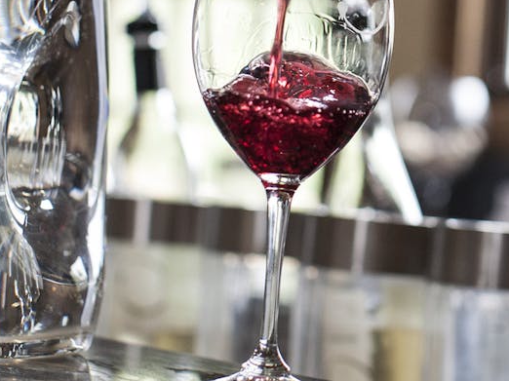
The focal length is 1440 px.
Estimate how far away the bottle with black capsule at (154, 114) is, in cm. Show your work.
Opposite edges: (148, 7), (148, 198)
Actual span ~ 16.6 cm
Apparent span = 198 - 7 = 191 px
Depth = focal length * actual span / apparent span = 1440 * 16.6 / 191 = 125.2 cm
